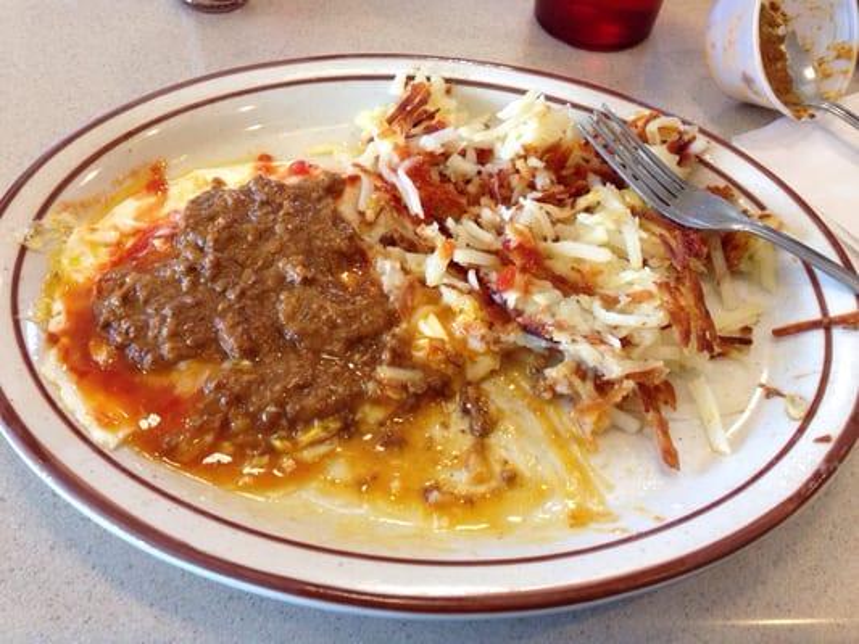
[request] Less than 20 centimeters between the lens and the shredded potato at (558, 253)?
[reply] No.
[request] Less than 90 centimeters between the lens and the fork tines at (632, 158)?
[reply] Yes.
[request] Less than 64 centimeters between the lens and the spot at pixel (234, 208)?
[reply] Yes.
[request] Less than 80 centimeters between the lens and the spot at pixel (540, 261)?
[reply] Yes.
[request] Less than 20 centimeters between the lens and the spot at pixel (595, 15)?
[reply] No.
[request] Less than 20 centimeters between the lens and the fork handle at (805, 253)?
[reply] No.
